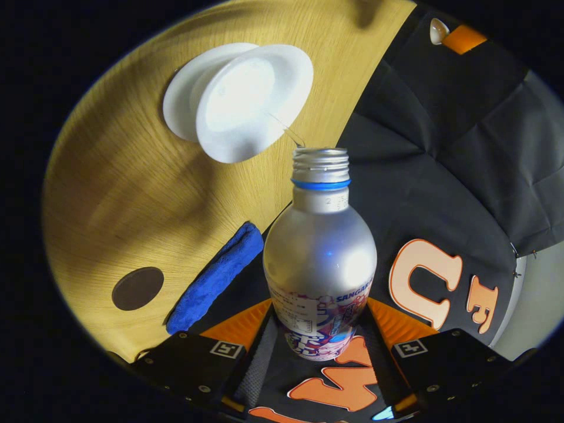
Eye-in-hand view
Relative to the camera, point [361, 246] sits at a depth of 3.1 inches.
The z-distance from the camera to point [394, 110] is 18.5 inches.
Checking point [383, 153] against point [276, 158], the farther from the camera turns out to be point [383, 153].
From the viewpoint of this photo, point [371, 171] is 18.4 inches away.
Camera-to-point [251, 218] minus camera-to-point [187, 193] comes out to 6.5 inches.
